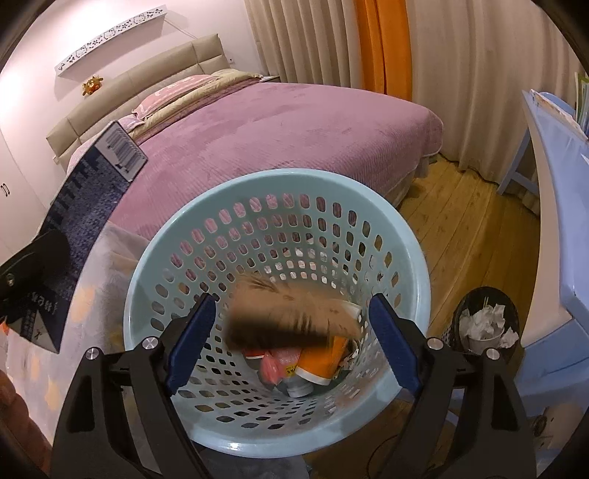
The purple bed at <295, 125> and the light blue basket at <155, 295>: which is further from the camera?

The purple bed

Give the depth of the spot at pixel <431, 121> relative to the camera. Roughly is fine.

768 millimetres

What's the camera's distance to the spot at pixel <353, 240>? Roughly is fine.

250 millimetres

